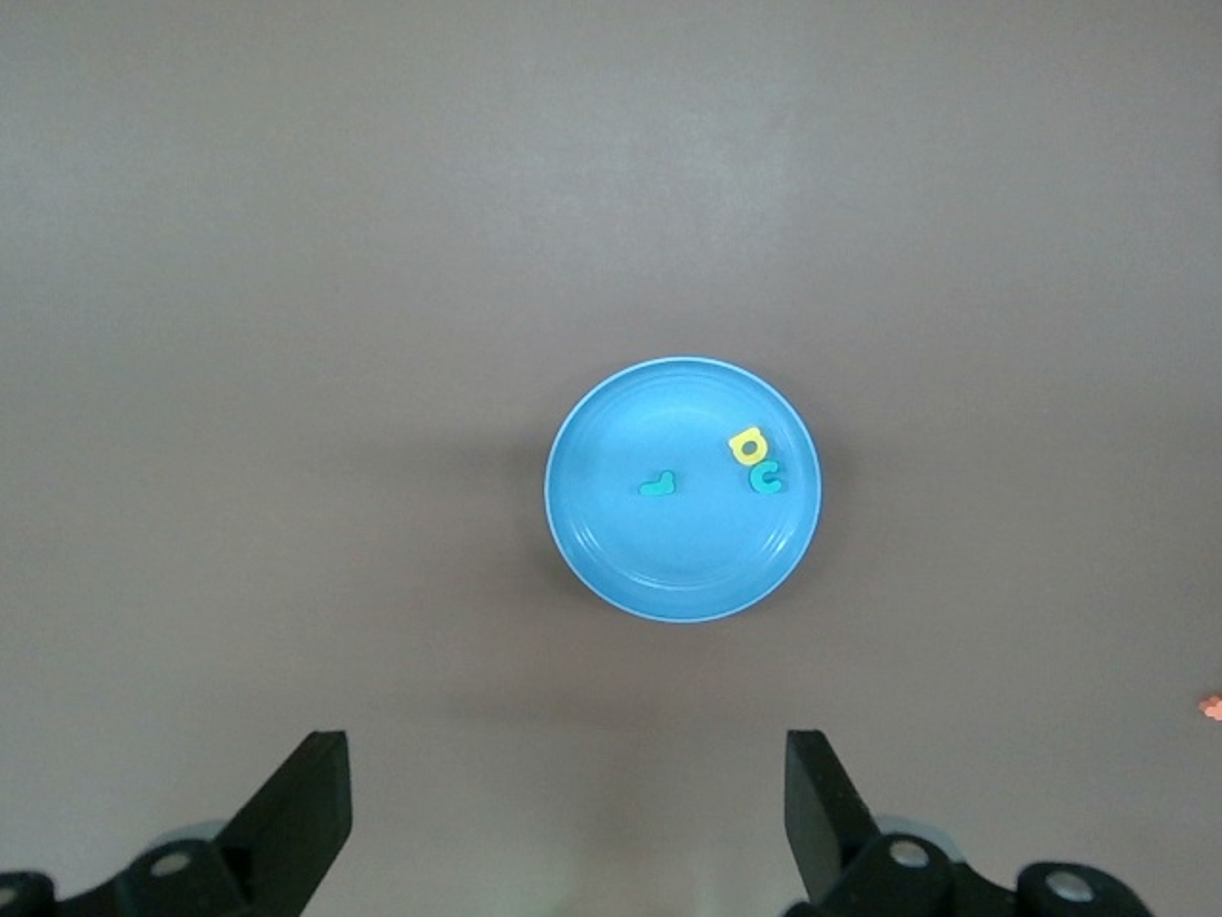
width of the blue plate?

19.7 centimetres

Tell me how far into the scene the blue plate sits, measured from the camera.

That's 54.7 centimetres.

